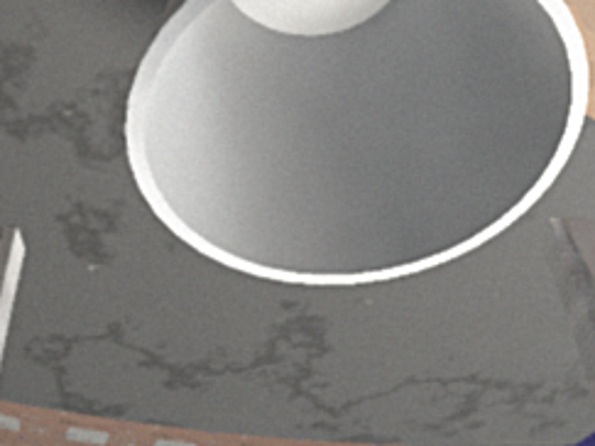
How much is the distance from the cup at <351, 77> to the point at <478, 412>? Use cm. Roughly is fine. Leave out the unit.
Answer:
32
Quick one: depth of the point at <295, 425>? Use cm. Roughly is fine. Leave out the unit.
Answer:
42
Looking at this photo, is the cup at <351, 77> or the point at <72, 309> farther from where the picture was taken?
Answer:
point at <72, 309>
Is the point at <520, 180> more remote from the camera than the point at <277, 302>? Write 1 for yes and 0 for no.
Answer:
0
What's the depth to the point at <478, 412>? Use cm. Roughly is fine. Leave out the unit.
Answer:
43
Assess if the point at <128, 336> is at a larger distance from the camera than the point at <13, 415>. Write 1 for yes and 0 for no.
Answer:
0
